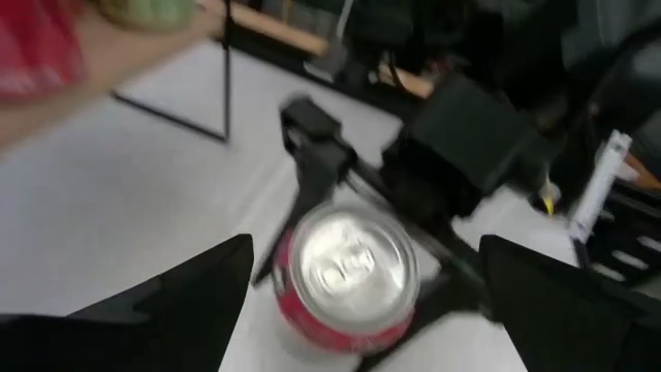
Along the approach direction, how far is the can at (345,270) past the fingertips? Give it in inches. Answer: 0.8
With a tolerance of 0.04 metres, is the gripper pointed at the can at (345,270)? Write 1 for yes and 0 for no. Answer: 1
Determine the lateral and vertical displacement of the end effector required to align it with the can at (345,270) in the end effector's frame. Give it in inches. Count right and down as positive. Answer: (-0.2, 0.9)
